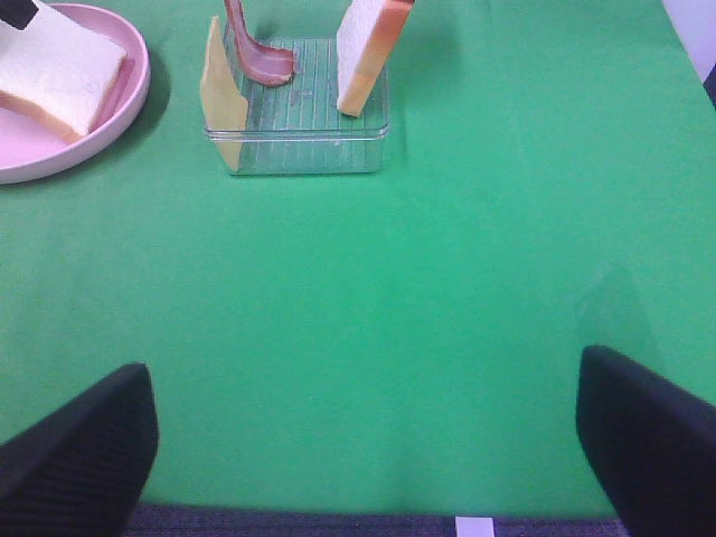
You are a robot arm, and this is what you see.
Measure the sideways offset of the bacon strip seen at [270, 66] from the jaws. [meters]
The left/right gap between the gripper fingers and the bacon strip seen at [270, 66] measures 0.070 m left.
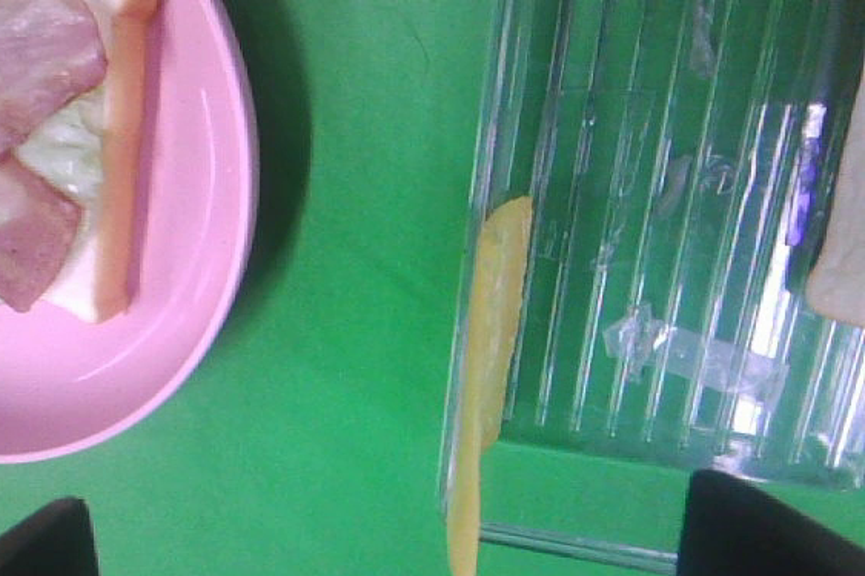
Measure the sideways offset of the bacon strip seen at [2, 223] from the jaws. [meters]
The left/right gap between the gripper fingers and the bacon strip seen at [2, 223] measures 0.109 m left.
